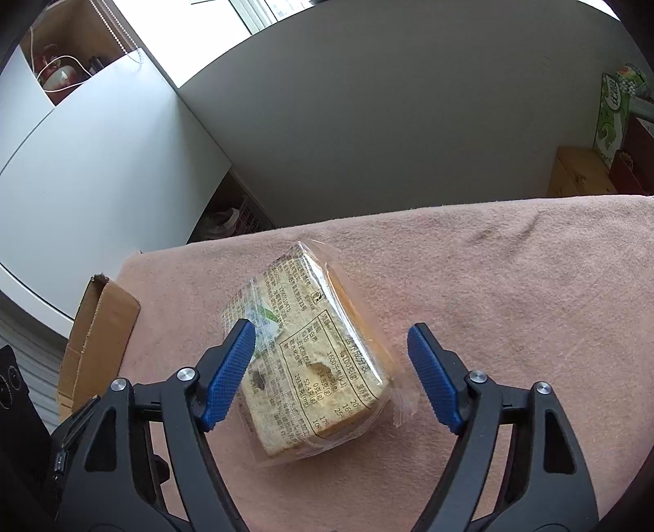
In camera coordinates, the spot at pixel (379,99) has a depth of 48 centimetres.
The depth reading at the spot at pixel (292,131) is 60 centimetres.
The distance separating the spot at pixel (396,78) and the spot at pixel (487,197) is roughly 43 centimetres.
